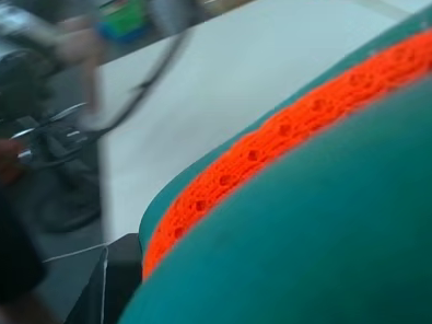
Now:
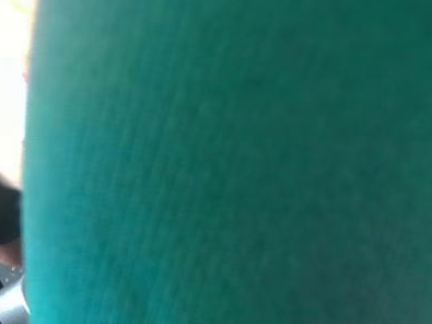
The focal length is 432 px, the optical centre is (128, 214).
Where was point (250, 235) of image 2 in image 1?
out of view
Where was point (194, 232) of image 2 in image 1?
out of view
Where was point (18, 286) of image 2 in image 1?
out of view
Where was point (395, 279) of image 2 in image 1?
out of view
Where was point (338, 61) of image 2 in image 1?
out of view
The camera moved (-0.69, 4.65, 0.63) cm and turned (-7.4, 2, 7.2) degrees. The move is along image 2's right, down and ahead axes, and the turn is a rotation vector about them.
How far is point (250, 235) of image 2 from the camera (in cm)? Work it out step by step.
In image 1: out of view, so can't triangulate
Estimated depth ≈ 5.7 cm
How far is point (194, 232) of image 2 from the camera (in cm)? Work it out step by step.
In image 1: out of view, so can't triangulate
Estimated depth ≈ 5.7 cm
